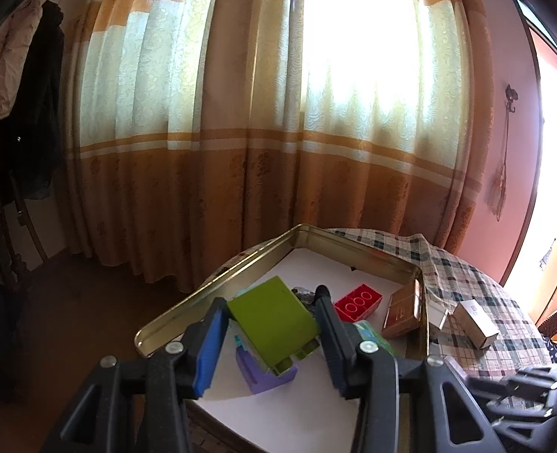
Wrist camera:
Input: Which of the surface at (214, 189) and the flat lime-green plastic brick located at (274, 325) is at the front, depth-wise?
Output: the flat lime-green plastic brick located at (274, 325)
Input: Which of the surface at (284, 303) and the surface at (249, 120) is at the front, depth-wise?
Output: the surface at (284, 303)
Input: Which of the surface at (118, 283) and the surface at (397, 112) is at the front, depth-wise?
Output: the surface at (397, 112)
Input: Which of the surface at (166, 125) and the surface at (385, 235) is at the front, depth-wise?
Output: the surface at (385, 235)
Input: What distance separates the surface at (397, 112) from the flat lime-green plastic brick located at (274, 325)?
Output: 72.7 cm
